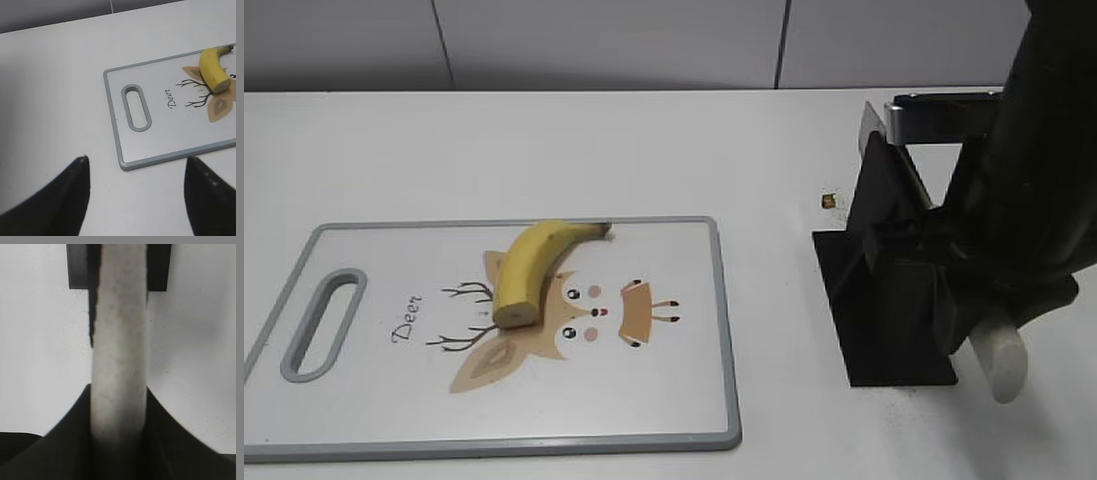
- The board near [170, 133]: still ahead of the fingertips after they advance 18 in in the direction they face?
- no
